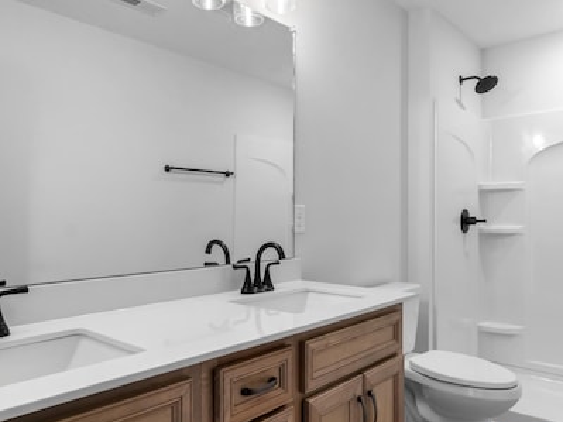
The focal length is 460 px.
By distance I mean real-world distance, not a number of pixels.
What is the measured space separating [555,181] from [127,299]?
307 cm

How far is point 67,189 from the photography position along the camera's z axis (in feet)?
4.41

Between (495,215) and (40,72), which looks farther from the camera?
(495,215)

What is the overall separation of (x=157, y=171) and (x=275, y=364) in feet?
2.55

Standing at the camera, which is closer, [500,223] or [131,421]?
[131,421]

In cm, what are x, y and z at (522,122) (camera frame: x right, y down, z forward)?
(177, -65, 340)

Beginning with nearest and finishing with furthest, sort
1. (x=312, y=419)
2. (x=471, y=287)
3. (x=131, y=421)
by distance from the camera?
1. (x=131, y=421)
2. (x=312, y=419)
3. (x=471, y=287)

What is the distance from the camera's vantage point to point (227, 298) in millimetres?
1635

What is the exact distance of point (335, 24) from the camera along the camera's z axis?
91.9 inches

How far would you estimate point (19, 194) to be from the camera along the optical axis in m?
1.25

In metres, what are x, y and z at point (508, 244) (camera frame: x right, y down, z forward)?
(1.71, 0.26, 3.47)

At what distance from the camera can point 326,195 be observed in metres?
2.25

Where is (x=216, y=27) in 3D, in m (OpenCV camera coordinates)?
(-0.25, -0.70, 1.79)

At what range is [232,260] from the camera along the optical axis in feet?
5.92

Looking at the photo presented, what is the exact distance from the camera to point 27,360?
109cm

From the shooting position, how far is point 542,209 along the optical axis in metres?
3.33

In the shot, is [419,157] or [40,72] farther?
[419,157]

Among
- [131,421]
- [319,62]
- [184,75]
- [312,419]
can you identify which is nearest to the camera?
[131,421]

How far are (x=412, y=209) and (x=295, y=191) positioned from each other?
1.07m

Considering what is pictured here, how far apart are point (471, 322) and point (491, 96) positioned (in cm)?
173

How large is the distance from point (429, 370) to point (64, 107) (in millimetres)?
1899

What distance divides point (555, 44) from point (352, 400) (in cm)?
308

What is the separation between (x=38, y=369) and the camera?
1094 millimetres
